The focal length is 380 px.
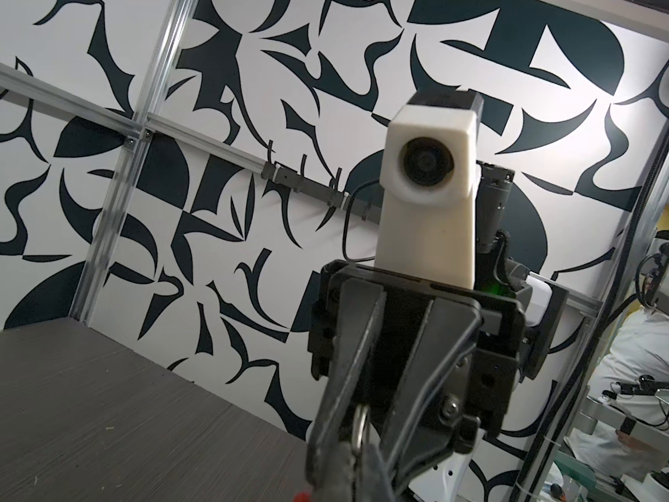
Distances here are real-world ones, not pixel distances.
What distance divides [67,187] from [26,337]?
0.908ft

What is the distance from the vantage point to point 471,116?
0.135m

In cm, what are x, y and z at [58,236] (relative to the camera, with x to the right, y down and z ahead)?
(-56.1, -2.8, 79.6)

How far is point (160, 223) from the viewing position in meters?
0.877

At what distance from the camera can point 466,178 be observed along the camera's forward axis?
0.142 meters

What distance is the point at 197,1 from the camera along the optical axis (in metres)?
0.854

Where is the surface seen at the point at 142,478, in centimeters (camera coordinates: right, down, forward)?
(-26.0, 29.0, 52.2)

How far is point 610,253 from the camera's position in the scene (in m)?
0.689

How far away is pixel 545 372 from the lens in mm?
710

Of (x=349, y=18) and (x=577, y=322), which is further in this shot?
(x=349, y=18)

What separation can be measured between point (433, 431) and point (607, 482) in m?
1.352

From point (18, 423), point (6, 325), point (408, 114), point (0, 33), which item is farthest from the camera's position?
point (6, 325)

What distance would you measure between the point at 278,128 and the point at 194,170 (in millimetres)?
213

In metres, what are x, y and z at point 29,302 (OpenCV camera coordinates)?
(-0.609, 0.096, 0.782)

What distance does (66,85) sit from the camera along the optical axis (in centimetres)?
69.2

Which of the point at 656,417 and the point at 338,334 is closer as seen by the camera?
the point at 338,334

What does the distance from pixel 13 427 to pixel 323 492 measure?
2.121 feet

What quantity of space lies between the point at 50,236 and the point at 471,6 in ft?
3.097

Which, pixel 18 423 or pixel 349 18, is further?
pixel 349 18

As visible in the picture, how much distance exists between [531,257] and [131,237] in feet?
2.863

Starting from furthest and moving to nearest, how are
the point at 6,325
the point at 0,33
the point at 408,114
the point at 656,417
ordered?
the point at 6,325, the point at 656,417, the point at 0,33, the point at 408,114

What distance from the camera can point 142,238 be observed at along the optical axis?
0.887 meters

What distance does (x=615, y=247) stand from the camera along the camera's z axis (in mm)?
687
